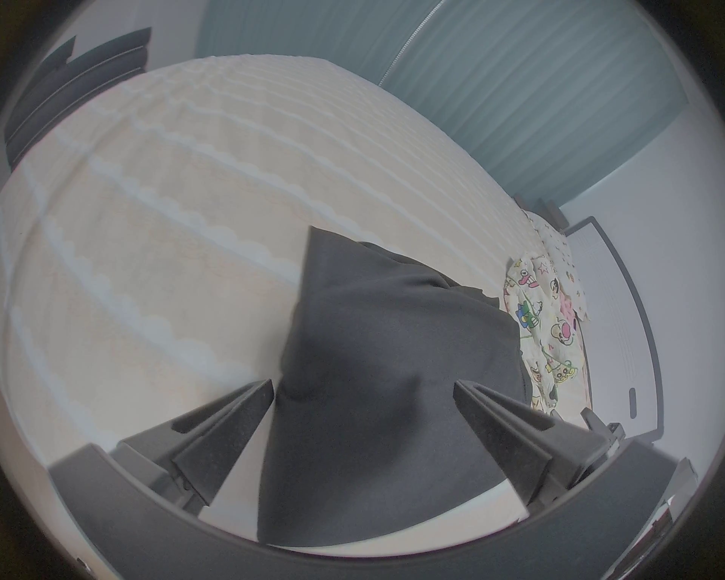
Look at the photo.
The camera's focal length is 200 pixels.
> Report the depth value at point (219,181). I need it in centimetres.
13.5 centimetres or so.
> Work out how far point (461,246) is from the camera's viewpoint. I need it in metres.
Roughly 0.289 metres from the viewpoint.
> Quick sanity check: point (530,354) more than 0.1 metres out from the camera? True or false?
true
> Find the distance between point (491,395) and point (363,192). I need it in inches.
Roughly 8.9 inches in a straight line.
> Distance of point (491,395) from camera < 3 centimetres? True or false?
false
